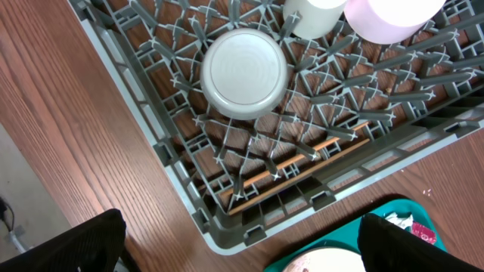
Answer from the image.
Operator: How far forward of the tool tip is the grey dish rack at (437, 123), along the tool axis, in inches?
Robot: ~9.3in.
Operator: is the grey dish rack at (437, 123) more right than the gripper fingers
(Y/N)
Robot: Y.
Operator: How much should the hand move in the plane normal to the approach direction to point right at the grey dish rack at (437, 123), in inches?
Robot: Right by 10.5in, then down by 2.3in.
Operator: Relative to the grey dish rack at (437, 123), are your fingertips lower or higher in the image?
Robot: Lower.
